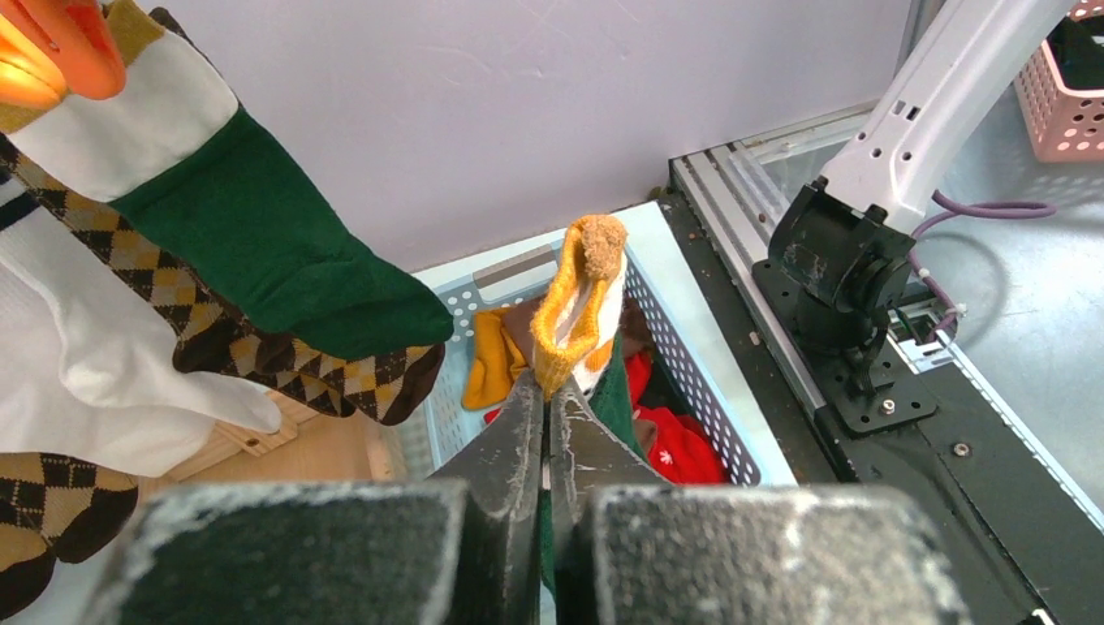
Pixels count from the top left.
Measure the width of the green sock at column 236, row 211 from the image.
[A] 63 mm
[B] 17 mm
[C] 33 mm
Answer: [A]
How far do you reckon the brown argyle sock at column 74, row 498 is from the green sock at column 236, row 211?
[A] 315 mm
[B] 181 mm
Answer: [A]
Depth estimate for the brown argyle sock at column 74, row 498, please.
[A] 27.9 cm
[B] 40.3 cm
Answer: [B]
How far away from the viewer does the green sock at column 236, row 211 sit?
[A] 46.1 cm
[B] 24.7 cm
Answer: [B]
